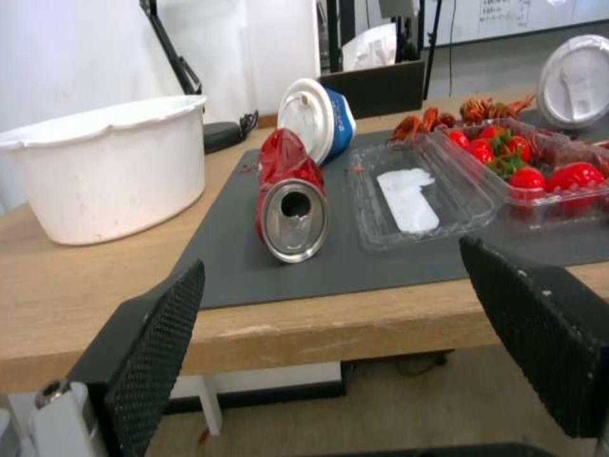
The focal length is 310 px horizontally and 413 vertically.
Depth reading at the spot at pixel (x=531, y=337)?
Along the camera's viewing axis, the spot at pixel (x=531, y=337) is 0.081 m out.
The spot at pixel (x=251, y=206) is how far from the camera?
Looking through the camera, the spot at pixel (x=251, y=206) is about 0.366 m away.
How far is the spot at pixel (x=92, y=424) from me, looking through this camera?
From the lens, the spot at pixel (x=92, y=424) is about 0.065 m away.
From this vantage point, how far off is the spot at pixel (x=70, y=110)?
Measured from the camera, the spot at pixel (x=70, y=110) is 0.785 m away.
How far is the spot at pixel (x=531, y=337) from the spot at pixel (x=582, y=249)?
The distance of the spot at pixel (x=531, y=337) from the spot at pixel (x=582, y=249) is about 0.187 m.
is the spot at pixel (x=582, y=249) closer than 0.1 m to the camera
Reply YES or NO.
NO
